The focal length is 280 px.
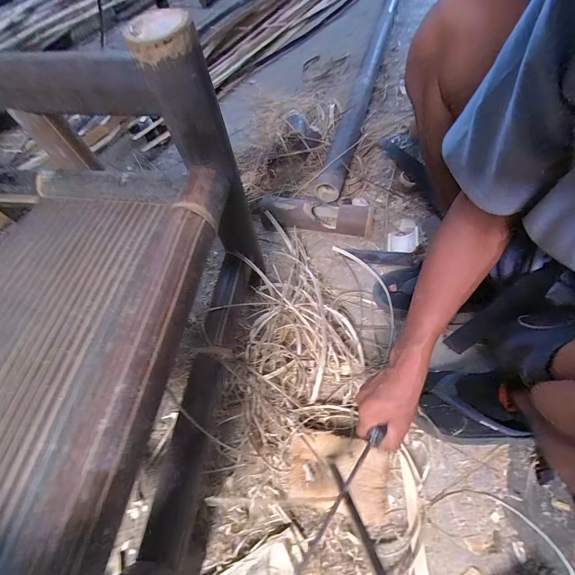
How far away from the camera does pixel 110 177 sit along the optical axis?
1.334 ft

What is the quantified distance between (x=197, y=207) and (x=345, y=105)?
2.499 feet

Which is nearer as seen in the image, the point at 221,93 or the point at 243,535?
the point at 243,535

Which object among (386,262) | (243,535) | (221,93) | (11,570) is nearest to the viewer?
(11,570)

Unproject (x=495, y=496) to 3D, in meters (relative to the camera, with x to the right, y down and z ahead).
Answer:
(0.349, 0.352, 0.469)

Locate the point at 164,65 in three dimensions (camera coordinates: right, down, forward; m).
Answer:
(-0.130, -0.234, 0.294)

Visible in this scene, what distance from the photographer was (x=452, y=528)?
0.458 m

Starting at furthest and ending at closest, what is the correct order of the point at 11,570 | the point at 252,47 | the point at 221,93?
the point at 252,47 → the point at 221,93 → the point at 11,570

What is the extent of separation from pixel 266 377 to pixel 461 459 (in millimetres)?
380

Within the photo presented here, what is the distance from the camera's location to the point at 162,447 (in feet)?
1.781

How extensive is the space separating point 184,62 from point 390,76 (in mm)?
1057

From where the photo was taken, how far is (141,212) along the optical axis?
0.395 meters

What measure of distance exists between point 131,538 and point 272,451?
27.9 cm

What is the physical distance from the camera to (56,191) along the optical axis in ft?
1.381

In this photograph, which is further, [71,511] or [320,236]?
[320,236]

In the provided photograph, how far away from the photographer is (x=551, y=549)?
0.432 m

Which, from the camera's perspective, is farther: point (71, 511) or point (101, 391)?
point (101, 391)

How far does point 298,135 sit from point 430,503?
2.930 ft

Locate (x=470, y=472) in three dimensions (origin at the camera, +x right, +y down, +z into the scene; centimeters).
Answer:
(32.1, 32.5, 49.0)

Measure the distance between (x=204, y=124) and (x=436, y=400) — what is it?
0.606 metres

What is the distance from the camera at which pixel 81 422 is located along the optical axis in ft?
0.827

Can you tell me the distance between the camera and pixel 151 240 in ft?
1.200

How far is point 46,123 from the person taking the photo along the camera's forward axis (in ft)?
1.292
